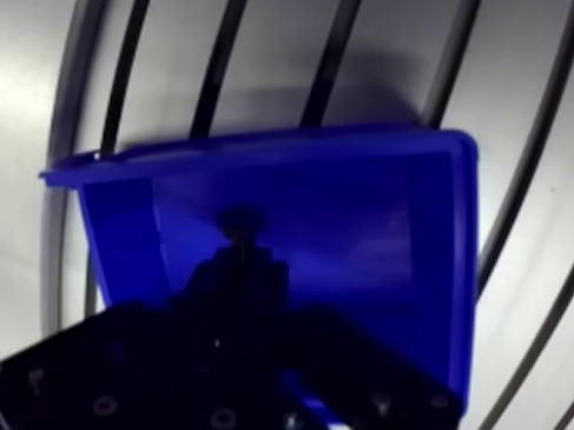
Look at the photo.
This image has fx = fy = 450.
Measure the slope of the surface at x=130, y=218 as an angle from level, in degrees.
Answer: 64 degrees
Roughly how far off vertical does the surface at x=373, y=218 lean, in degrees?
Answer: 87 degrees
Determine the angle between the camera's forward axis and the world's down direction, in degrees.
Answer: 20 degrees
